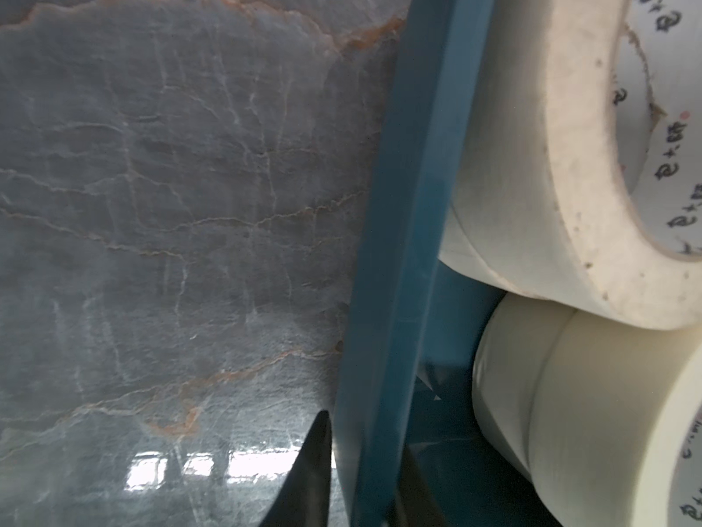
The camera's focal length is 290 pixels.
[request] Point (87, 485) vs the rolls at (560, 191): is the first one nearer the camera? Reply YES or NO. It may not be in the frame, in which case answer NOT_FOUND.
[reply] NO
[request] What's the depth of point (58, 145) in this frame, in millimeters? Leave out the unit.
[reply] 94
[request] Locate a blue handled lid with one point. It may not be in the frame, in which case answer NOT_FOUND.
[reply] NOT_FOUND
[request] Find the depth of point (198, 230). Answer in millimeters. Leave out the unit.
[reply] 111
